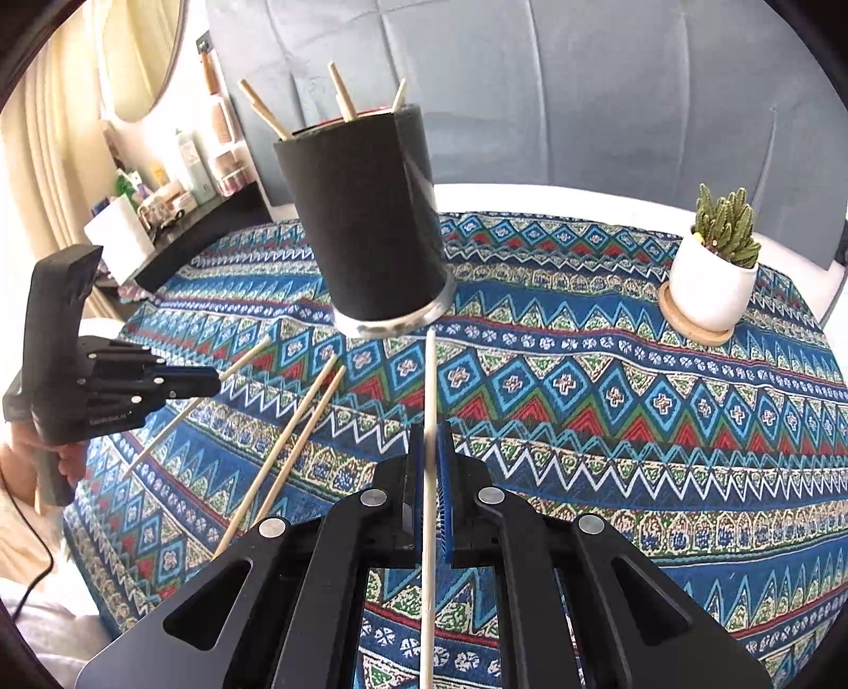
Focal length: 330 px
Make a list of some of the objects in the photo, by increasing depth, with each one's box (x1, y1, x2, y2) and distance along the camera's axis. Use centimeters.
black cup: [275, 105, 455, 338], 18.0 cm
round wooden coaster: [658, 281, 734, 347], 21.0 cm

